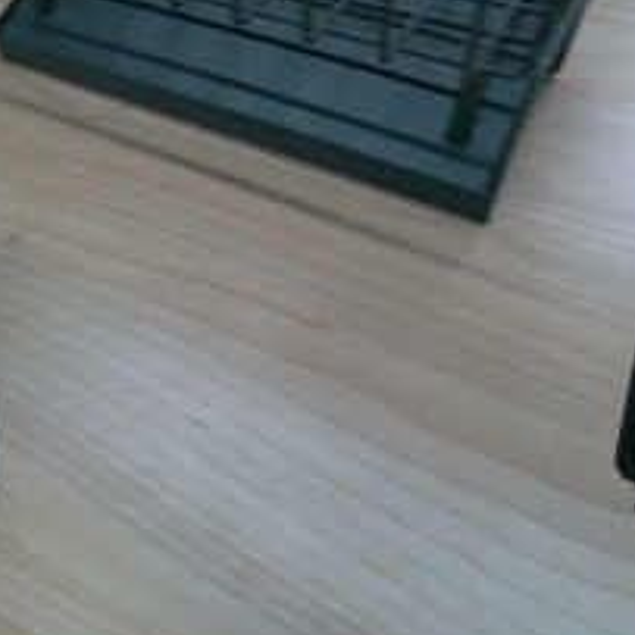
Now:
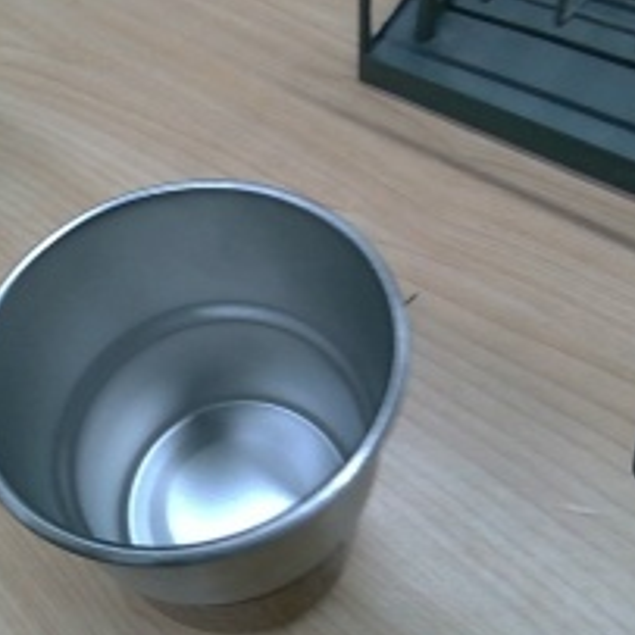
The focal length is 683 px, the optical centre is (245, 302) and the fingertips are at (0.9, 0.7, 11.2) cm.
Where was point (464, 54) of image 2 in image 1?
[78, 26]
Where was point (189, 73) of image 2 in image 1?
out of view
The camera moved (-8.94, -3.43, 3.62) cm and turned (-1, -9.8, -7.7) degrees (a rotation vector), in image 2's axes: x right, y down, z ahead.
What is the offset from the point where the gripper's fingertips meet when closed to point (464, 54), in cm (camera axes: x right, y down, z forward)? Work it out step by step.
Same point in image 1: (78, 26)
Lens distortion: small
With the camera's turn undone = (78, 26) rotated by (1, 9.8, 7.7) degrees = (235, 6)
Parallax in x = 235 - 464 = -229 px
Pixels from centre = 235 - 245 = -10 px
Depth = (focal length × move right - pixels from centre × move ahead) / parallax = (683 × (-8.94) - (-10) × 3.62) / (-229) = (-6106.02 - (-36.2)) / (-229) = -6069.82 / (-229) = 26.5 cm
Right of the camera = (x - centre x) × depth / focal length = (464 - 245) × 26.5 / 683 = 8.5 cm
Down from the camera = (y - centre y) × depth / focal length = (54 - 302) × 26.5 / 683 = -9.6 cm
Offset = (right, down, depth) - fingertips = (8.5, -9.6, 26.5) - (0.9, 0.7, 11.2) = (7.6, -10.3, 15.3) cm
Between the fingers? no
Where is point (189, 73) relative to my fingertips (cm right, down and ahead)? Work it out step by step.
Same point in image 1: out of view, so can't triangulate
Depth ≈ 30.5 cm
Right of the camera = (x - centre x) × depth / focal length = (189 - 245) × 30.5 / 683 = -2.5 cm
Down from the camera = (y - centre y) × depth / focal length = (73 - 302) × 30.5 / 683 = -10.2 cm
Offset = (right, down, depth) - fingertips = (-2.5, -10.2, 30.5) - (0.9, 0.7, 11.2) = (-3.4, -10.9, 19.3) cm
Between the fingers? no
